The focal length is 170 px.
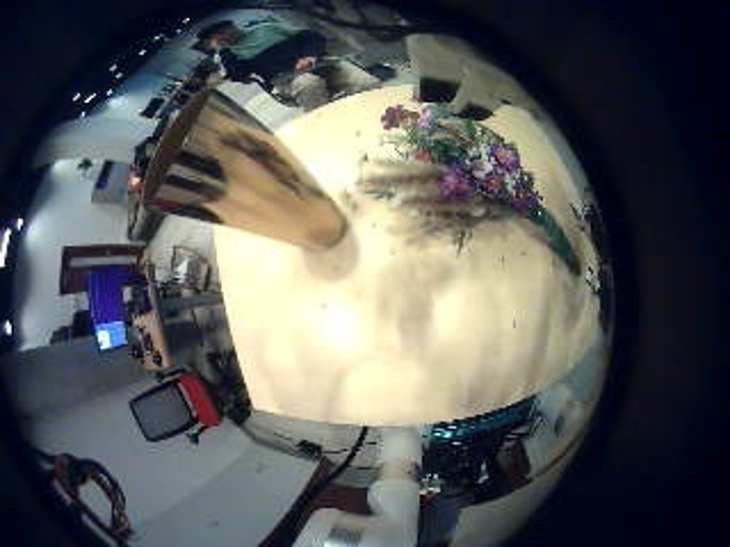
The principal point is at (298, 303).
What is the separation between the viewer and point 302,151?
310 millimetres

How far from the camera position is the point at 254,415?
63.52 inches

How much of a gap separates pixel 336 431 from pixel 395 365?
4.399 ft

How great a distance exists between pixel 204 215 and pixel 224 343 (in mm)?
1714

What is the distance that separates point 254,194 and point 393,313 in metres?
0.269

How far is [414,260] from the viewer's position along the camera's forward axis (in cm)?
24.6

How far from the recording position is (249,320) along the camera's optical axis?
42.9 cm

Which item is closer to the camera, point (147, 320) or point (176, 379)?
point (147, 320)

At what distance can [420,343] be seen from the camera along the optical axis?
25.2 centimetres

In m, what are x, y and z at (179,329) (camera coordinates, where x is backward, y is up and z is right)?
(-1.724, -0.304, -1.429)

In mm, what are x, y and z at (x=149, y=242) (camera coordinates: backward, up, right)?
(-2639, 1254, -3115)

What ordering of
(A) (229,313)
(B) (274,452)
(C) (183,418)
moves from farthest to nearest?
(B) (274,452) → (C) (183,418) → (A) (229,313)

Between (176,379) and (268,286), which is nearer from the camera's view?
(268,286)

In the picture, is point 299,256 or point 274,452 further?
point 274,452

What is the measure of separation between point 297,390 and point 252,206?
15.36 inches

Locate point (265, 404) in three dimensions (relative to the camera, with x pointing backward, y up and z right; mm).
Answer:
(-444, -293, -102)

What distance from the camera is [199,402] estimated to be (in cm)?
109.5

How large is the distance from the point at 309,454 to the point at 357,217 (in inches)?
74.33

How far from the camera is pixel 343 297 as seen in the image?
1.019 feet

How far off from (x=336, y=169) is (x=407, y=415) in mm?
516

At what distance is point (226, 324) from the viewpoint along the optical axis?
1561 millimetres

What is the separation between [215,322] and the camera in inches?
64.92

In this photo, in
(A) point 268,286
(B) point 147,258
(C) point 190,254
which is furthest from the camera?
(C) point 190,254
